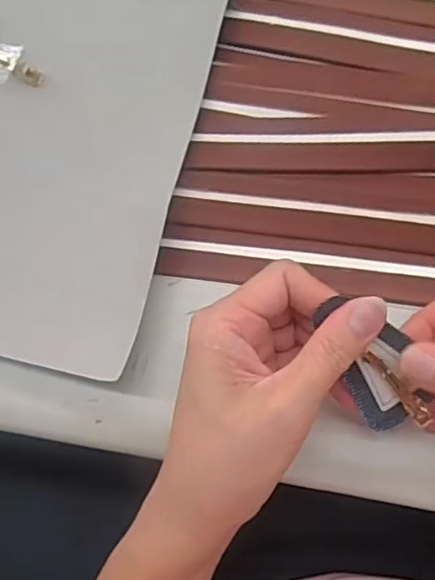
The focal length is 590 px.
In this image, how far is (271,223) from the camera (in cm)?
31.7

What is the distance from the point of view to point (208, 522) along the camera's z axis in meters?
0.231

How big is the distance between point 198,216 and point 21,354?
4.55 inches

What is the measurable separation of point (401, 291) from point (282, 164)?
0.093 metres

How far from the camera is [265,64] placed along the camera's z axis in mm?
332

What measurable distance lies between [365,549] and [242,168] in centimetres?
34.8

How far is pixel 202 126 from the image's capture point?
12.84 inches

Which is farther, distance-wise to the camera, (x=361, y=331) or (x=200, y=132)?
(x=200, y=132)

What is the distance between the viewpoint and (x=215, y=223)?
31.8 centimetres

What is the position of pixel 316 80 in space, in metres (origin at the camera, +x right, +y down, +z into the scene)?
(0.055, -0.112, 0.327)

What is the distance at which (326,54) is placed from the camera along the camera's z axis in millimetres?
330

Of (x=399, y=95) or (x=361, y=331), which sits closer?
(x=361, y=331)

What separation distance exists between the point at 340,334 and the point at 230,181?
0.119 meters

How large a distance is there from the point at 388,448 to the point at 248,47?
0.228 m

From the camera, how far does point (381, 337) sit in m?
0.252

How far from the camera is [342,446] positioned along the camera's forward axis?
29.2 cm

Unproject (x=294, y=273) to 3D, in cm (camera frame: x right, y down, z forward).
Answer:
(3.4, -0.7, 25.7)

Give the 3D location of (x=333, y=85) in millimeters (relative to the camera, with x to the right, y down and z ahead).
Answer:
(64, -109, 325)

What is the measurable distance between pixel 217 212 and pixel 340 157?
0.072m

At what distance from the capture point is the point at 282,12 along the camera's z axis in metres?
0.338
